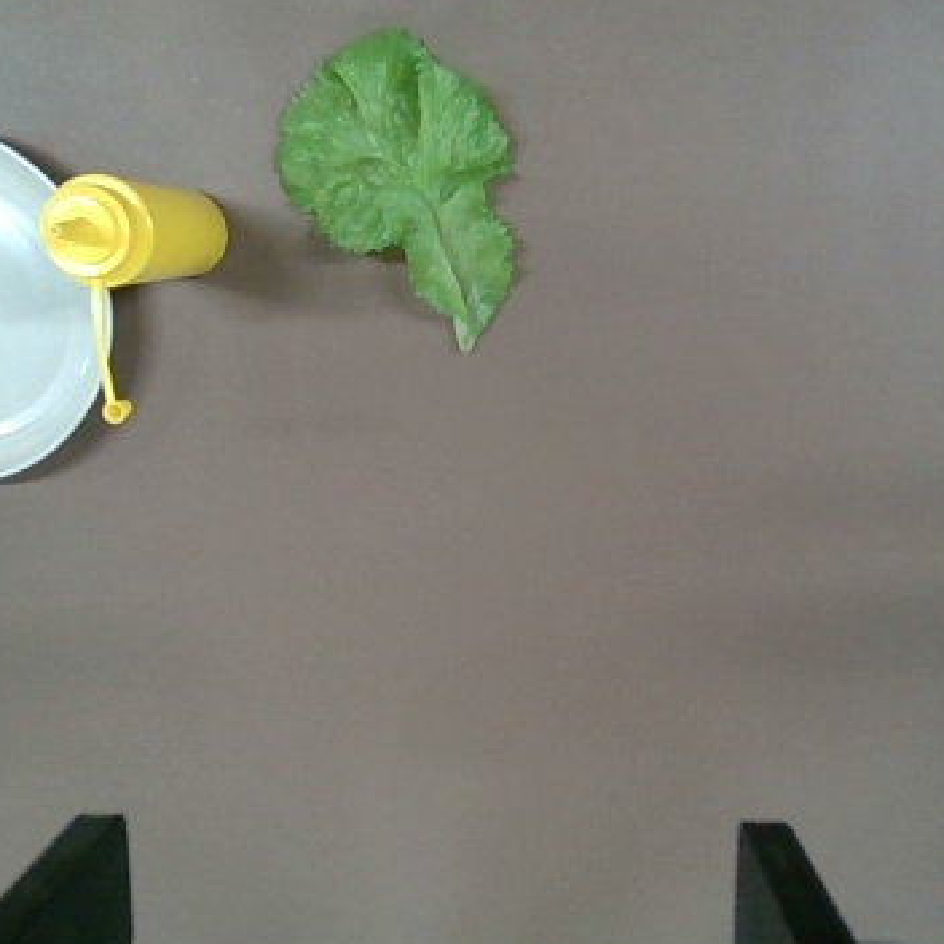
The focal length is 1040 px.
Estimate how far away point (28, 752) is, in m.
0.663
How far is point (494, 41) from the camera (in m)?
0.559
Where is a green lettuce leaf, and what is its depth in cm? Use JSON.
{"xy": [392, 143], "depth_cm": 56.1}
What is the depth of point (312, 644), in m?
0.642
